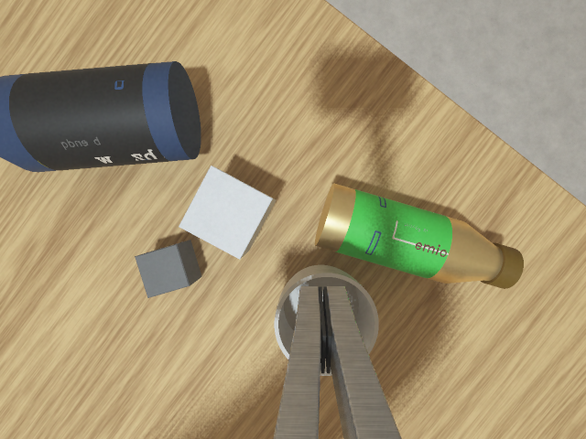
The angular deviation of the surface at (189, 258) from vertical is 0°.
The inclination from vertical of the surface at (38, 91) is 71°.
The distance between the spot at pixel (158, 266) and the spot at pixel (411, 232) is 17 cm.
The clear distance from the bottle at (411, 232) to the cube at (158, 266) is 9 cm.
